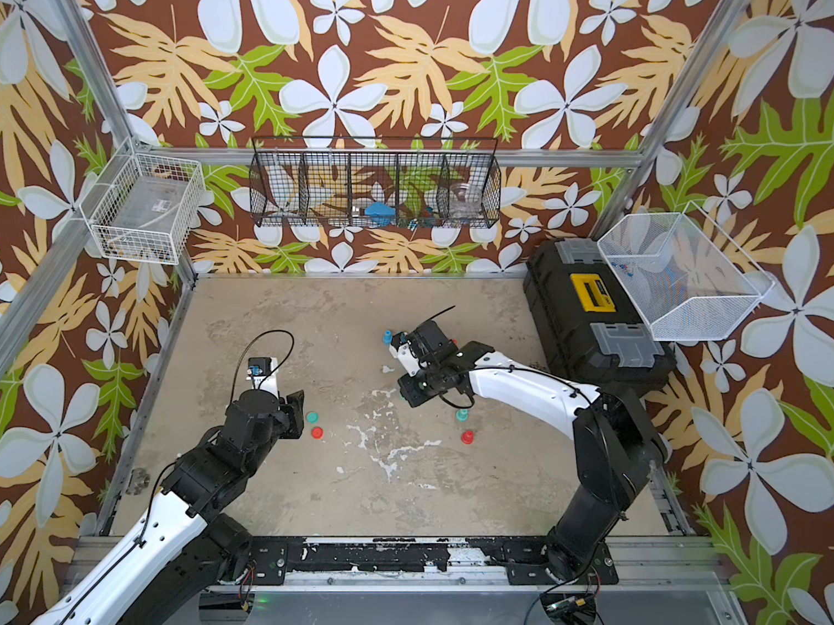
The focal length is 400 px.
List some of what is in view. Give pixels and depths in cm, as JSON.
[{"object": "aluminium frame post", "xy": [667, 130], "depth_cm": 88.4}, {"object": "black wire basket back", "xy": [382, 183], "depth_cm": 100.5}, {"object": "black base rail", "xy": [268, 561], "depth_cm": 75.8}, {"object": "blue object in basket", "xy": [380, 212], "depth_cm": 96.5}]
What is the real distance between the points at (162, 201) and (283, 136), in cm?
30.7
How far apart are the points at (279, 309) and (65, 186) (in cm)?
55.8
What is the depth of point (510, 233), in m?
1.15
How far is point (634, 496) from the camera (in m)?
0.47
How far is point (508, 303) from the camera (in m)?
1.17
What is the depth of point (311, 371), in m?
1.03
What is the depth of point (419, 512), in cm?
81.8
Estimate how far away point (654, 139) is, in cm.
90.9
